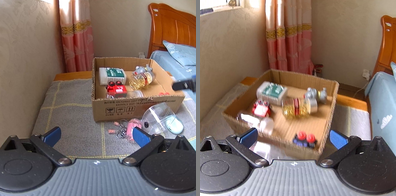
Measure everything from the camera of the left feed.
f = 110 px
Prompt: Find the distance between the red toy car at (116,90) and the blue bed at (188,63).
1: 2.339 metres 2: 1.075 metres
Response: 2

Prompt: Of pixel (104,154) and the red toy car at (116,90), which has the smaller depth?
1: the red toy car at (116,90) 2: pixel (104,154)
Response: 2

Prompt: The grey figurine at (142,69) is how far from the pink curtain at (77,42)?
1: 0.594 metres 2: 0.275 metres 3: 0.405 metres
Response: 3

